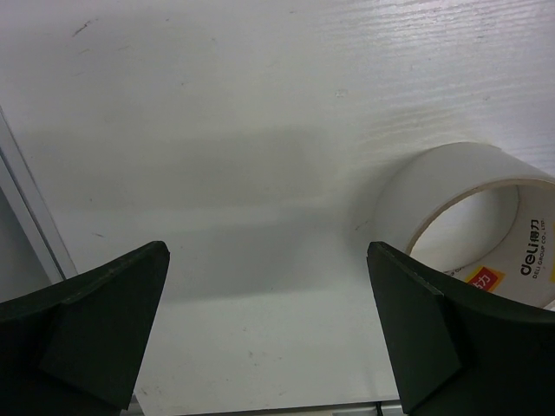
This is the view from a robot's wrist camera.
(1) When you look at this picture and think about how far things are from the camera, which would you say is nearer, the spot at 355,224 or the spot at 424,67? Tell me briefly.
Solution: Pretty sure it's the spot at 424,67.
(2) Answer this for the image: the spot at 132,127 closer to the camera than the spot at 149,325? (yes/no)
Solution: no
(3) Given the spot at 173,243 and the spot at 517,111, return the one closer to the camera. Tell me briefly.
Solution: The spot at 517,111 is closer to the camera.
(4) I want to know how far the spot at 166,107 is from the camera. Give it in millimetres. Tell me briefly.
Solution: About 159 millimetres from the camera.
